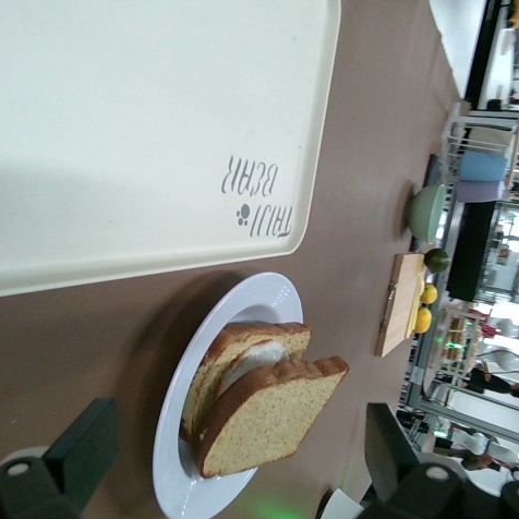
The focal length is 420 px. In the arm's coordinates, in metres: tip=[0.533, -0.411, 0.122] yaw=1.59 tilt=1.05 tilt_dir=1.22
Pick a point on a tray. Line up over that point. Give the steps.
Tray: at (104, 141)
Where the gripper would land: (46, 336)
Error right in the picture ≈ 0.055 m
Error up in the picture ≈ 0.095 m
Picture right, in the arm's axes = (cos(yaw), sin(yaw)) = (cos(1.59), sin(1.59)) = (-0.019, 1.000)
Picture up, in the arm's axes = (-sin(yaw), cos(yaw)) = (-1.000, -0.019)
Move = error right × picture right + error up × picture up = 0.055 × (-0.019, 1.000) + 0.095 × (-1.000, -0.019) = (-0.096, 0.053) m
Target = tip + move = (0.533, -0.411) + (-0.096, 0.053) = (0.437, -0.358) m
Distance to move = √((-0.096)² + 0.053²) = 0.110 m
Lined up before the move (within 0.02 m)? 0.110 ≥ 0.02, so no
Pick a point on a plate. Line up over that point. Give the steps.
Plate: at (191, 498)
Where the gripper would land: (46, 336)
Error right in the picture ≈ 0.065 m
Error up in the picture ≈ -0.183 m
Picture right, in the arm's axes = (cos(yaw), sin(yaw)) = (cos(1.59), sin(1.59)) = (-0.019, 1.000)
Picture up, in the arm's axes = (-sin(yaw), cos(yaw)) = (-1.000, -0.019)
Move = error right × picture right + error up × picture up = 0.065 × (-0.019, 1.000) + (-0.183) × (-1.000, -0.019) = (0.182, 0.068) m
Target = tip + move = (0.533, -0.411) + (0.182, 0.068) = (0.715, -0.343) m
Distance to move = √(0.182² + 0.068²) = 0.194 m
Lined up before the move (within 0.02 m)? 0.194 ≥ 0.02, so no
